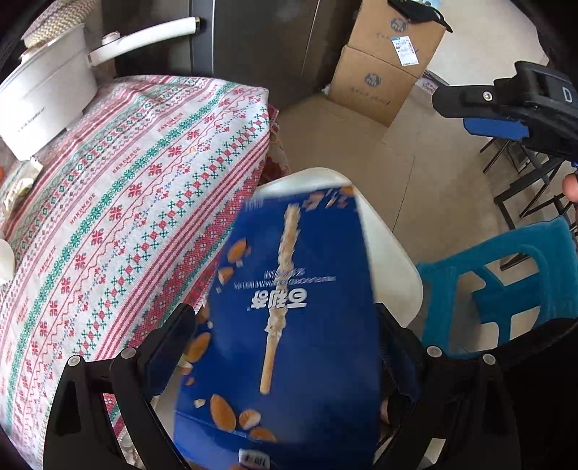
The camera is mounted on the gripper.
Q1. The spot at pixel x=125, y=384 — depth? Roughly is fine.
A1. 0.04m

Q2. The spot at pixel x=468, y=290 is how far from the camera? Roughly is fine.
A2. 0.59m

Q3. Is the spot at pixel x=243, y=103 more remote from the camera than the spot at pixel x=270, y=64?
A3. no

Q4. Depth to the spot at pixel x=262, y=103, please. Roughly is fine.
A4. 0.22m

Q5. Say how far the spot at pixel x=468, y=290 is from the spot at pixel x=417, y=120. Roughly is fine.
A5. 1.08m

